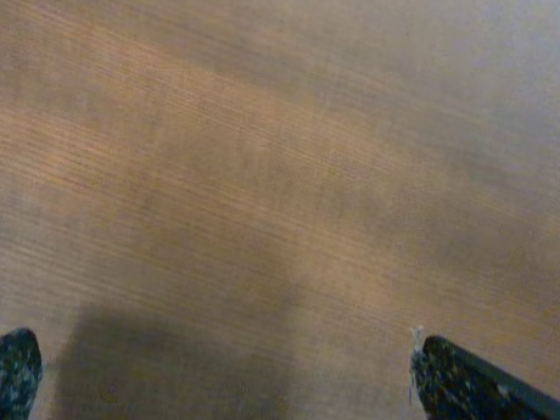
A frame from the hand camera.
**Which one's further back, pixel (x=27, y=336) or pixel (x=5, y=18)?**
pixel (x=5, y=18)

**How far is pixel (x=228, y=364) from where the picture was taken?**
4.7 in

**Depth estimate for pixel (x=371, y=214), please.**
6.4 in

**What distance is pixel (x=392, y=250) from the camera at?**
6.3 in

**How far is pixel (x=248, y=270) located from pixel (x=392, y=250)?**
2.4 in

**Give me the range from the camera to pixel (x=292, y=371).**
4.9 in

